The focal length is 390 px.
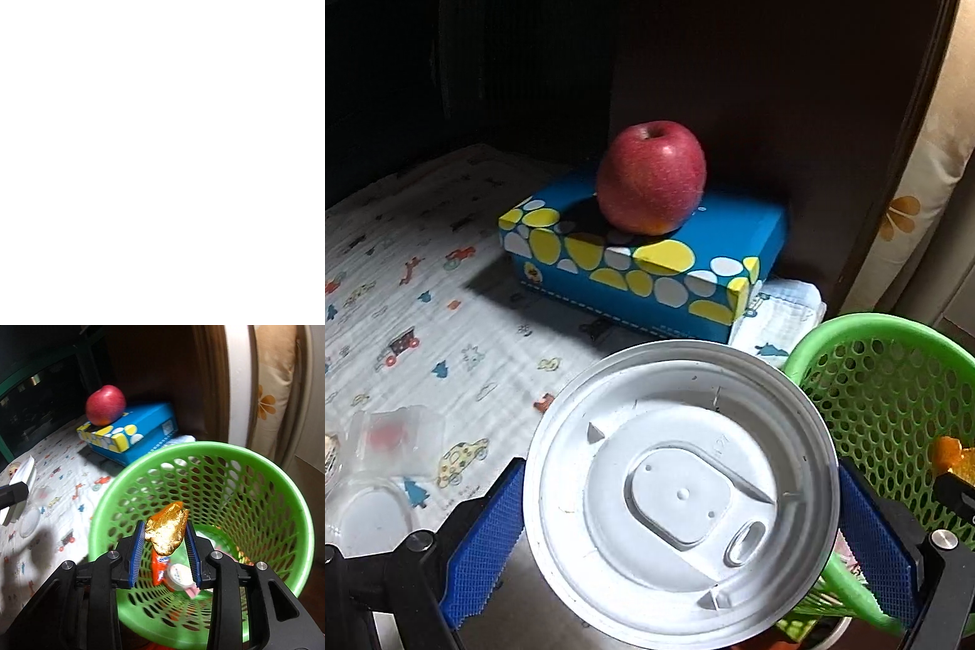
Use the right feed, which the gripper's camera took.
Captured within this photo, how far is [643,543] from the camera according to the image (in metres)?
0.100

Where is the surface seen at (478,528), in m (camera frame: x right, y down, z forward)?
(-0.041, 0.046, 0.075)

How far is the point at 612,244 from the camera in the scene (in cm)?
28.7

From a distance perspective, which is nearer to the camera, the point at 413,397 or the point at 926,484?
the point at 413,397

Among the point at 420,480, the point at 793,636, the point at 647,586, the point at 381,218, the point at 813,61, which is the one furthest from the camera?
the point at 381,218

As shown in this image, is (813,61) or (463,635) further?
(813,61)

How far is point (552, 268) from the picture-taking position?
337 mm

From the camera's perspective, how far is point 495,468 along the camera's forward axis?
247mm

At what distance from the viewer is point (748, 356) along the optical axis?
0.121 meters

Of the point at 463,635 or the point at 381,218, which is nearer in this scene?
the point at 463,635

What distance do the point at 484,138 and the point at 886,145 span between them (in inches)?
28.83

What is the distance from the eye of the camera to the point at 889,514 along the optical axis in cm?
7.1

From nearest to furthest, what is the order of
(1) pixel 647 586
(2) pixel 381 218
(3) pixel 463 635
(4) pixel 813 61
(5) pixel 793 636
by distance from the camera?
(1) pixel 647 586 < (3) pixel 463 635 < (4) pixel 813 61 < (5) pixel 793 636 < (2) pixel 381 218

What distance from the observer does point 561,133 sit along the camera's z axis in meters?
0.609

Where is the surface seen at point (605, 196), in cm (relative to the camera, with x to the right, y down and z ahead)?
(-3.3, -9.3, 27.0)

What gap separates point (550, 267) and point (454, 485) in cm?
20.0

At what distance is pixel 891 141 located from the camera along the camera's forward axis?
0.259 m

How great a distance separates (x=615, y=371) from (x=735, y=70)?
1.046 ft

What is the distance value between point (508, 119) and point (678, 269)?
61.9 centimetres

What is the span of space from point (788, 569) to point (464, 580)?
0.084 meters

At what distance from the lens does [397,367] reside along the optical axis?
0.997 ft

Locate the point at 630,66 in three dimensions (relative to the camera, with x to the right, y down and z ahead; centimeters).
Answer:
(-2.6, -27.6, 34.6)

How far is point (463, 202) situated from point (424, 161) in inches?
9.18
